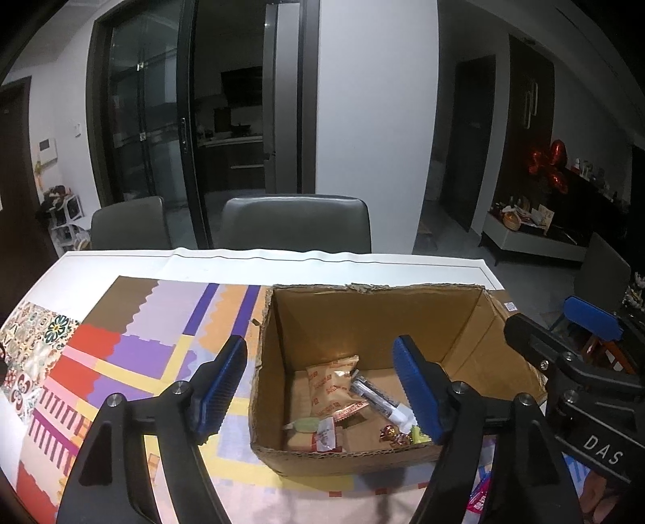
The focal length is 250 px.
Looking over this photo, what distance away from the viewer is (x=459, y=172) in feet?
8.336

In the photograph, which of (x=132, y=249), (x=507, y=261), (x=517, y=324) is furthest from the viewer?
(x=507, y=261)

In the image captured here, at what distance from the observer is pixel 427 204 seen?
3099 millimetres

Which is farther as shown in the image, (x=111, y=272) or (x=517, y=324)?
(x=111, y=272)

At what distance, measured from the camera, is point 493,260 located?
1.958m

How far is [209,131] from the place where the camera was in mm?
2888

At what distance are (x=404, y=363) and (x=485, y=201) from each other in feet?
8.728

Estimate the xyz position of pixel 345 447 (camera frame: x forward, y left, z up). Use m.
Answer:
(0.227, -0.029, -0.193)

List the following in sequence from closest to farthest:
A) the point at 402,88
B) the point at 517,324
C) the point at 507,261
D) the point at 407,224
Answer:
the point at 517,324
the point at 402,88
the point at 407,224
the point at 507,261

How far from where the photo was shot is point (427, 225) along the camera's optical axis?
248.1 cm

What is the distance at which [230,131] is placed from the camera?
2.909 metres

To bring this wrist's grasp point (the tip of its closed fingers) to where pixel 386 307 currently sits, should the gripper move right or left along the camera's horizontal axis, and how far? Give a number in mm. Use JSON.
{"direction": "right", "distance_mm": 67}

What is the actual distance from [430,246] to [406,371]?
1.733m

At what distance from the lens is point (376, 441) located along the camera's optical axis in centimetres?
23.1

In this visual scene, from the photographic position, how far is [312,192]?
4.064 feet

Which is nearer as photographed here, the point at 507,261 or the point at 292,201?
the point at 292,201

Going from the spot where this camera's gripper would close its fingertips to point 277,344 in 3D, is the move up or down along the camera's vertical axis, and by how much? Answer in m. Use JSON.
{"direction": "down", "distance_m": 0.036}

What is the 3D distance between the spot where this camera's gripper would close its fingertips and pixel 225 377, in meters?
0.057

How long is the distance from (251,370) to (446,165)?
3531 millimetres

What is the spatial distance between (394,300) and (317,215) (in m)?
0.393

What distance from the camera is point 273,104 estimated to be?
3.788ft

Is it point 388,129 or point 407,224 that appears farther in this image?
point 407,224

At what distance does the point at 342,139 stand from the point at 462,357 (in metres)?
1.108

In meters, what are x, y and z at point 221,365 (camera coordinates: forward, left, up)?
(0.091, 0.040, -0.037)

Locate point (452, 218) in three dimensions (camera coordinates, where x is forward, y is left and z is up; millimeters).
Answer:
(2779, -1697, 711)

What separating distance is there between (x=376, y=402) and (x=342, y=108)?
1177mm

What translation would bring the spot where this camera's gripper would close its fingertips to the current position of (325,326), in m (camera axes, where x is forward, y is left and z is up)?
(0.122, -0.007, -0.020)
